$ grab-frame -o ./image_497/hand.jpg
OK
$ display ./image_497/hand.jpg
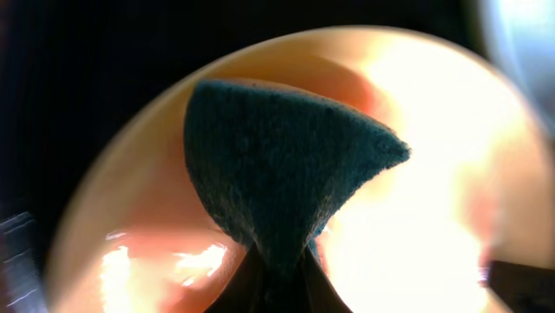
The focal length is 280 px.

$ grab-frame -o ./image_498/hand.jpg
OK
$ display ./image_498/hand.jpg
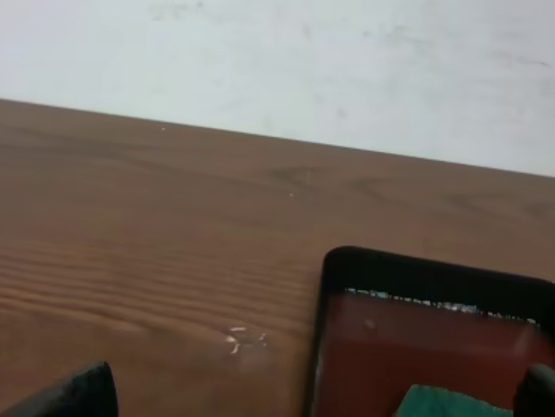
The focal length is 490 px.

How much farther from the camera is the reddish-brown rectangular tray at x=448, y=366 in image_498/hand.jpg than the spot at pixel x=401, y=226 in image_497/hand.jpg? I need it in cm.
18.0 centimetres
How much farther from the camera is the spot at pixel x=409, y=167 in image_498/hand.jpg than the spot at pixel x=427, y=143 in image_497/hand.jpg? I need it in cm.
46.2 centimetres
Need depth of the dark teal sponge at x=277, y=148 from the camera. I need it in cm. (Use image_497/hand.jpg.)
roughly 8.5 centimetres
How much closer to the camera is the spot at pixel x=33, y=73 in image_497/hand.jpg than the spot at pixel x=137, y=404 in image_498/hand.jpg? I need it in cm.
19.1 centimetres
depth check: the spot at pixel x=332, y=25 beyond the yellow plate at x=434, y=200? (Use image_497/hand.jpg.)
no
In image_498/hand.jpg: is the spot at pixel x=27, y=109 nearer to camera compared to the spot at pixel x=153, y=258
no
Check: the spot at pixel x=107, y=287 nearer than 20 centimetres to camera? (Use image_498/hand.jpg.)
no
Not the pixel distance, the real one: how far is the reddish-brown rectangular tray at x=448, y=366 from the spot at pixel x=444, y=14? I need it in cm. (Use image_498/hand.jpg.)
roughly 39.2 centimetres
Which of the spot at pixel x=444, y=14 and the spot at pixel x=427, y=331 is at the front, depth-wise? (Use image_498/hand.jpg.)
the spot at pixel x=427, y=331
